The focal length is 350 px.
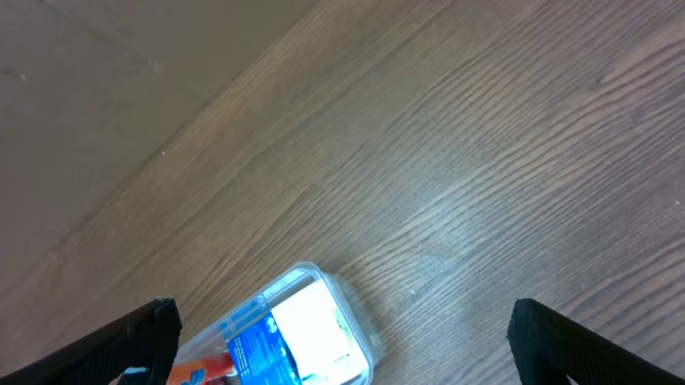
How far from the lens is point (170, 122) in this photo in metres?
0.59

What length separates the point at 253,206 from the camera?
1.700ft

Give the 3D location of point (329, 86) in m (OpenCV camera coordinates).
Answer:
(-0.015, -0.155, 0.512)

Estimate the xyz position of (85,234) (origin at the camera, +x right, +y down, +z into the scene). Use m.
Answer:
(-0.484, 0.083, 0.655)

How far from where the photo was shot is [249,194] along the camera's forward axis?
0.53m

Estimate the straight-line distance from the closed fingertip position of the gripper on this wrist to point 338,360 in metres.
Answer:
0.32

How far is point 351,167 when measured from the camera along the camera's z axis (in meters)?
0.47

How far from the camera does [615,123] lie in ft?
1.18

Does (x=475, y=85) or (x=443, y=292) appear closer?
(x=443, y=292)

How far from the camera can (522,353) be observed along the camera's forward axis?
88mm

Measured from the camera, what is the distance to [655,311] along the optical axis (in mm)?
315

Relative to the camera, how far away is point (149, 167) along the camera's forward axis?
62.6 cm

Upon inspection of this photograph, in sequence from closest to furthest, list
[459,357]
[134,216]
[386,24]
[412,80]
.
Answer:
[459,357]
[412,80]
[386,24]
[134,216]

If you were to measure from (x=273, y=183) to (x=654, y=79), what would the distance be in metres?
0.46

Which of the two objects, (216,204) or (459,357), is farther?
(216,204)

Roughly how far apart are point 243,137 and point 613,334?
52.1 cm

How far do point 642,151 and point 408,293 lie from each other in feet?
0.93

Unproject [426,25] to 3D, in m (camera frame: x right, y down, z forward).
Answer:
(0.119, -0.227, 0.471)

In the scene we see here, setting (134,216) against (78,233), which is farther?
(78,233)

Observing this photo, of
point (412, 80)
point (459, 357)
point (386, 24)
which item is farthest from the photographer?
point (386, 24)

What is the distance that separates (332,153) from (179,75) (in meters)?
0.27

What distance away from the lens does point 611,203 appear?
346mm

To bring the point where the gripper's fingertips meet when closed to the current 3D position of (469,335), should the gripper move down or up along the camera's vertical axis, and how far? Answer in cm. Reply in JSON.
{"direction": "down", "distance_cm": 12.0}

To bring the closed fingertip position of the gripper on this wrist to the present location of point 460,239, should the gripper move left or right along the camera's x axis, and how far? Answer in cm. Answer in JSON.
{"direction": "right", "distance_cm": 13.8}

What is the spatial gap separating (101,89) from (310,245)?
1.216ft

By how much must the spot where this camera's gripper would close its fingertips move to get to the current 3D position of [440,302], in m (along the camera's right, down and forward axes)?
(0.114, 0.090, 0.294)

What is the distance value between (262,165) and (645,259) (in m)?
0.47
